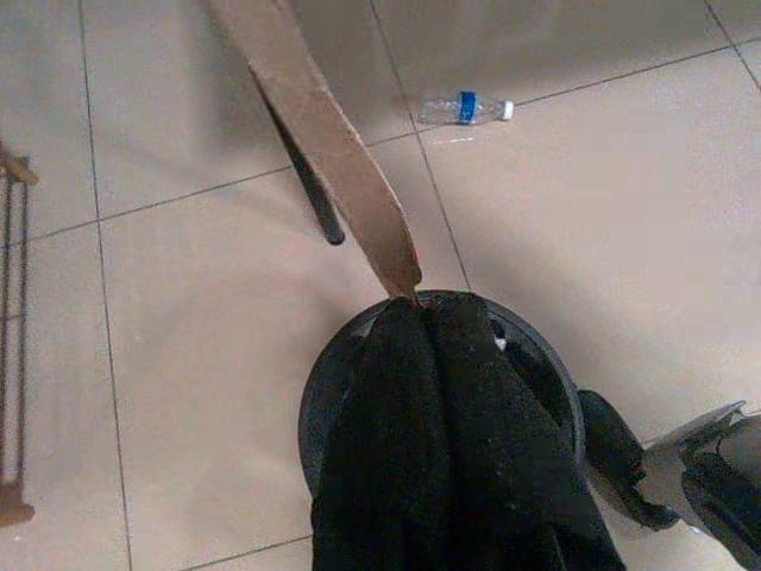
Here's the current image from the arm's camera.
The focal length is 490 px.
open gripper how much for the plastic bottle located at [466, 107]? Answer: ~47 millimeters
Which is the closer of the two, the plastic bottle located at [466, 107] or the round black rubbish bin located at [529, 351]? Answer: the round black rubbish bin
The plastic bottle located at [466, 107], length end to end? Answer: ~144 millimeters
